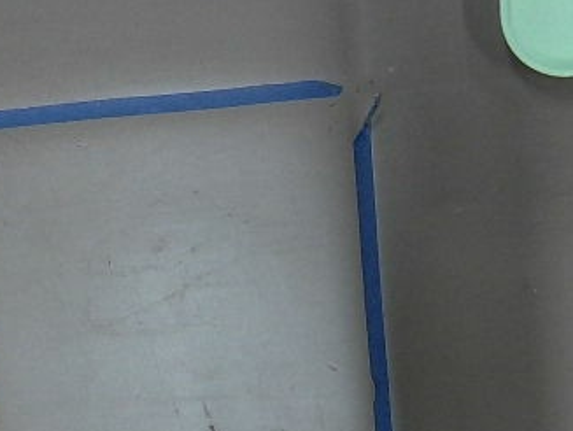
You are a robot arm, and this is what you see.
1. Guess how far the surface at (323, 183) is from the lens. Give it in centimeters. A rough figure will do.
Maybe 46 centimeters.
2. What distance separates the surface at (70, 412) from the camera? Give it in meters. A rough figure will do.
0.48 meters, roughly.
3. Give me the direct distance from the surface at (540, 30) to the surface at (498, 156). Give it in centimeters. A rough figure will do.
Just about 7 centimeters.
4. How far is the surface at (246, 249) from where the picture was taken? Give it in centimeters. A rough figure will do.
Roughly 46 centimeters from the viewpoint.
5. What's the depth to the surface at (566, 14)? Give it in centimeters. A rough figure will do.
Looks like 43 centimeters.
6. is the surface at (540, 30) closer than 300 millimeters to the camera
nope
